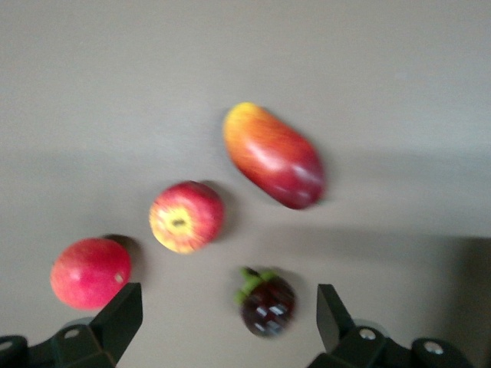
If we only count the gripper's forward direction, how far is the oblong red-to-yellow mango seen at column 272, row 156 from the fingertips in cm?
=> 10.8 centimeters
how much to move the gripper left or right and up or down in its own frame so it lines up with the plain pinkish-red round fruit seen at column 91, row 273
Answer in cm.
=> left by 15.0 centimeters / down by 3.8 centimeters
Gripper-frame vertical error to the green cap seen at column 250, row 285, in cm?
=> down by 5.2 centimeters
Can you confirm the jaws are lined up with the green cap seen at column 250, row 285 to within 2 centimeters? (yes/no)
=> no
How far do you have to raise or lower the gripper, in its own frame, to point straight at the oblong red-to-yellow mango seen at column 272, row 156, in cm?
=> up by 8.1 centimeters
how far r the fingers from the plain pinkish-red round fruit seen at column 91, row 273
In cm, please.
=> 20.5 centimeters
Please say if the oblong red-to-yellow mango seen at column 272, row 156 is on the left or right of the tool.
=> right
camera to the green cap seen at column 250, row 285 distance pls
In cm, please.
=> 30.7 centimeters
